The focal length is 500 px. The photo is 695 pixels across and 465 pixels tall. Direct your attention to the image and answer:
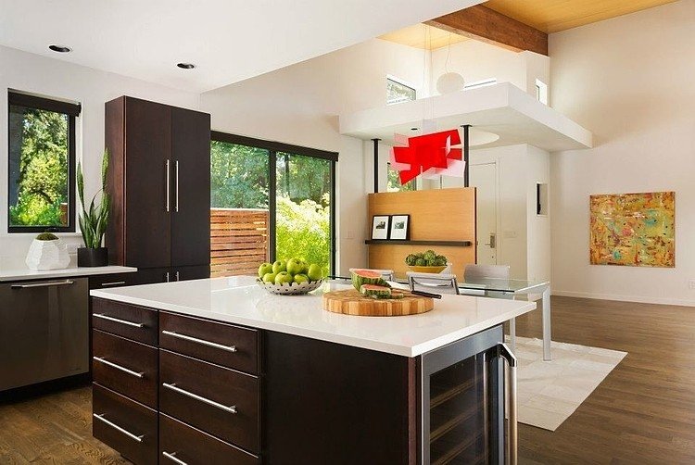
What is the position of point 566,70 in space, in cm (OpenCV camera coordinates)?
(384, -283, 883)

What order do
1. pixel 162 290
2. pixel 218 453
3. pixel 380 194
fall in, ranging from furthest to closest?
pixel 380 194 → pixel 162 290 → pixel 218 453

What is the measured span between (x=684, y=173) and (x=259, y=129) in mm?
6507

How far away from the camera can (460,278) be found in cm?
608

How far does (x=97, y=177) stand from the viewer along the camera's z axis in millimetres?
4582

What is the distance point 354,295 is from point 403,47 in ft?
24.5

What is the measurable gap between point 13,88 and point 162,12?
1625 mm

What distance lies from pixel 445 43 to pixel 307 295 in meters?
7.74

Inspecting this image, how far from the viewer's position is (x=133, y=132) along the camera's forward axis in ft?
14.3

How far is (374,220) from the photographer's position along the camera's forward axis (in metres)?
7.78

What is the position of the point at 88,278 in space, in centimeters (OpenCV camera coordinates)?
(-199, 35, 388)

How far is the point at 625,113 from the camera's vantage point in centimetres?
827

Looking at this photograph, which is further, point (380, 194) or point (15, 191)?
point (380, 194)

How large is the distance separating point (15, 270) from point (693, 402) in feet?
16.4

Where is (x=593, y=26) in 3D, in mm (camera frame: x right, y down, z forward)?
(4186, -3508, 8570)

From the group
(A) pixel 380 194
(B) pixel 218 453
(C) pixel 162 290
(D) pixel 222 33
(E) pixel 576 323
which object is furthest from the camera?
(A) pixel 380 194

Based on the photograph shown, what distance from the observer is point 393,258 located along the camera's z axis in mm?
7570

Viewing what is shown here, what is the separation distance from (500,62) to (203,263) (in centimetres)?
614

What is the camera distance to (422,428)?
144cm

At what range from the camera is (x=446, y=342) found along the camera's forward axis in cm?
156

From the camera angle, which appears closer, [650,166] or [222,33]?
[222,33]

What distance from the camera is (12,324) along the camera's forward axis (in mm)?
3484
